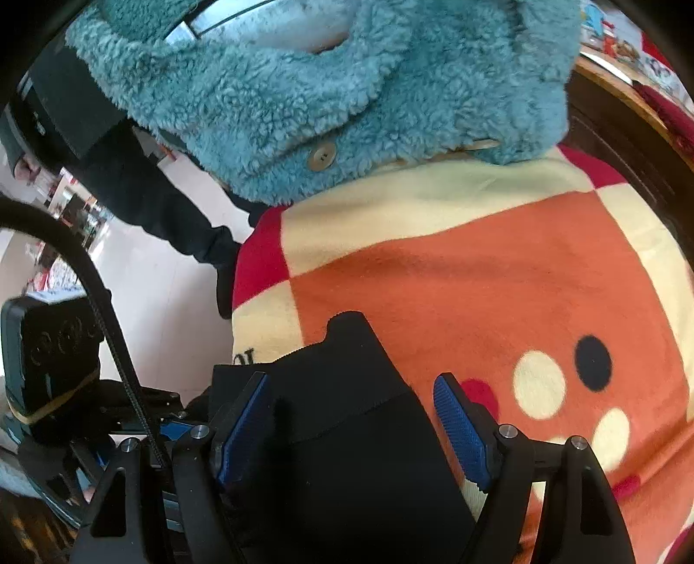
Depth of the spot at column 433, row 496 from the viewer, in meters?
It's roughly 0.097 meters from the lens.
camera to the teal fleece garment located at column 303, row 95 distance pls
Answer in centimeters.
It's about 12.6 centimeters away.
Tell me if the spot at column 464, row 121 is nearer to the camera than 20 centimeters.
Yes
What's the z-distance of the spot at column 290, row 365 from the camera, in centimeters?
Depth: 14.1 centimeters.
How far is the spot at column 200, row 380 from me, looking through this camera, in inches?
I'd say 30.4 inches.
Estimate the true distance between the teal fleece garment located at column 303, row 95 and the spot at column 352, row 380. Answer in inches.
Just about 6.7 inches.
